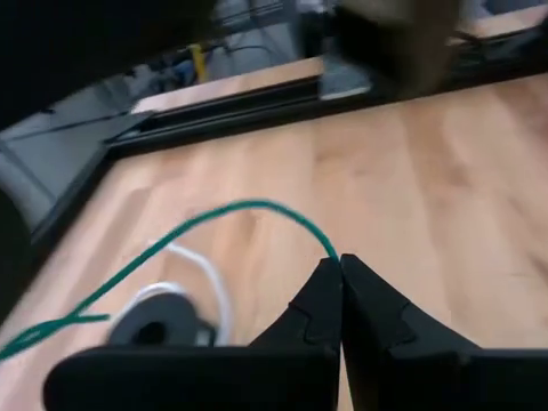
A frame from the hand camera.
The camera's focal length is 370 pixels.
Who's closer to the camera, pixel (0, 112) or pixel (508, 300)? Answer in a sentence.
Pixel (0, 112) is closer.
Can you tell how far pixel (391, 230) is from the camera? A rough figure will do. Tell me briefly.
Somewhere near 275mm.
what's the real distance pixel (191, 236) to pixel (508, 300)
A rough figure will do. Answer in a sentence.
I get 255mm.
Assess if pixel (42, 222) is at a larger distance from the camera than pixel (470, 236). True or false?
true
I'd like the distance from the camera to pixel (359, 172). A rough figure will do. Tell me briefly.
335mm.
